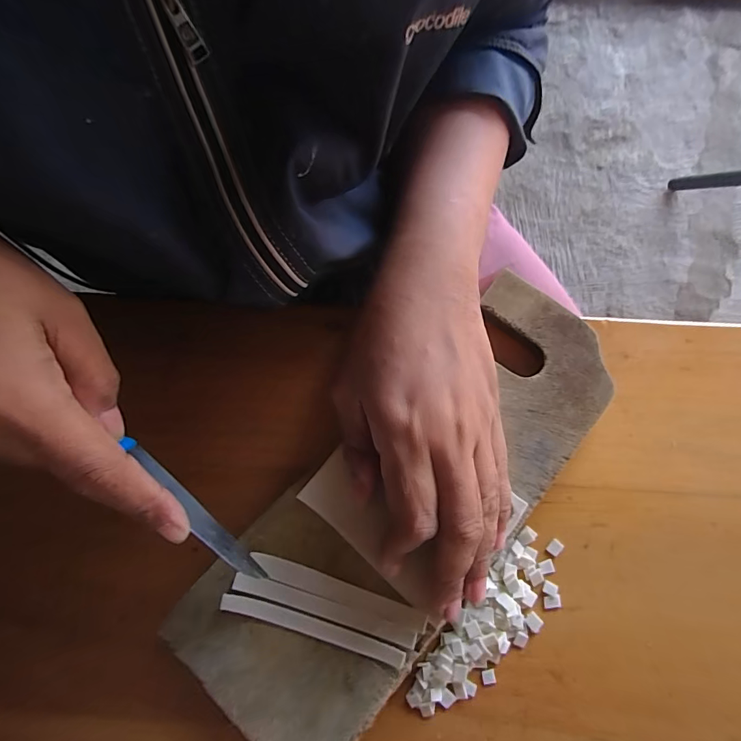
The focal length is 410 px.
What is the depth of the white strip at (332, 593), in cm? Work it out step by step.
Opposite edges: (255, 560), (427, 624)
True size ≈ 9.1 cm
Apparent size = √((427 − 255)² + (624 − 560)²) = 184 px
Distance = focal length × true size / apparent size = 410 × 9.1 / 184 = 20.3 cm
